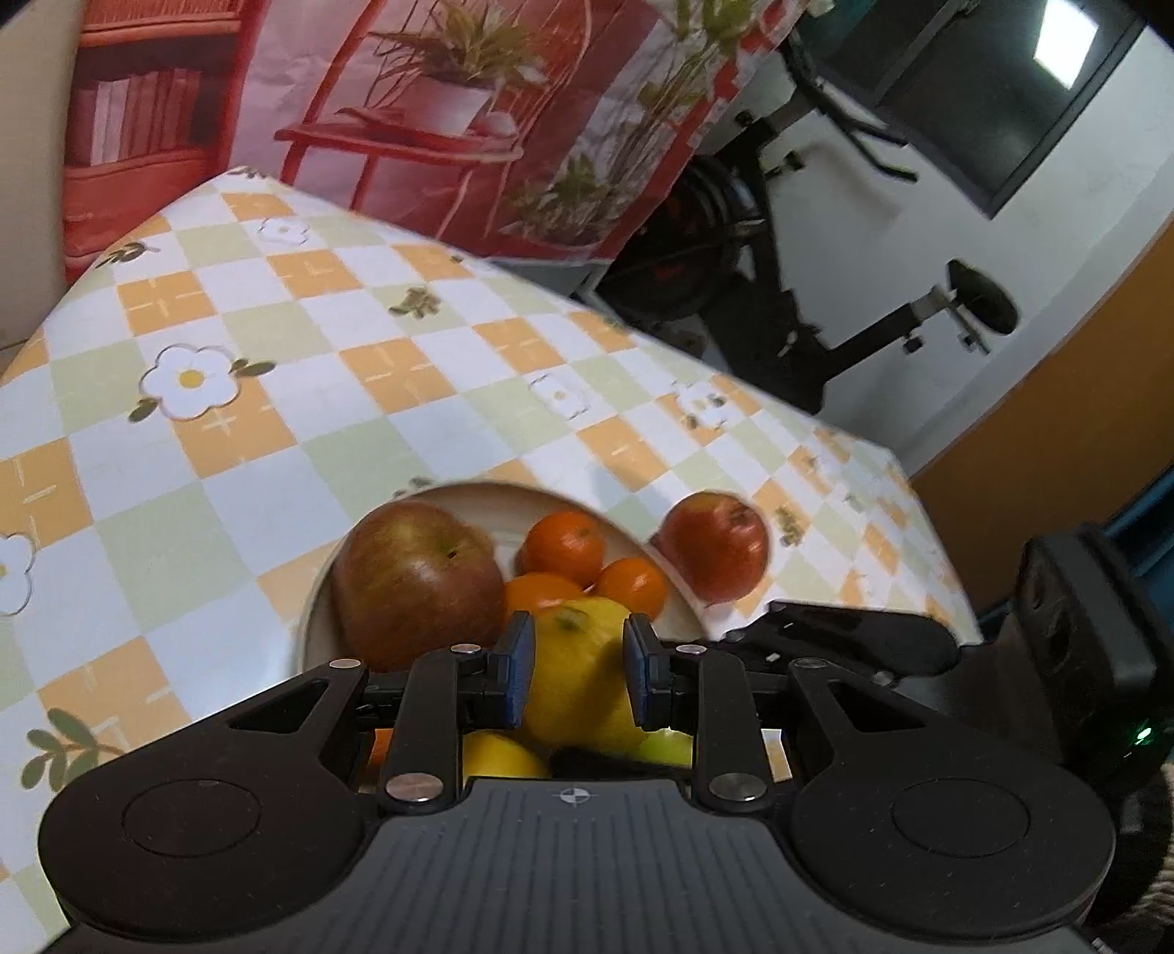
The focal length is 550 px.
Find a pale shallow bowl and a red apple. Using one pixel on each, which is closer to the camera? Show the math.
Pale shallow bowl: at (503, 508), depth: about 26.2 cm
Red apple: at (715, 538), depth: about 29.0 cm
Comparison: 26.2 < 29.0
Closer: pale shallow bowl
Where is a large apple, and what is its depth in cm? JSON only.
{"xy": [417, 577], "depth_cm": 16.9}
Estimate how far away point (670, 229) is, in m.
1.294
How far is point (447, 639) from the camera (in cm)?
17.2
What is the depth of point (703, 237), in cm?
124.6
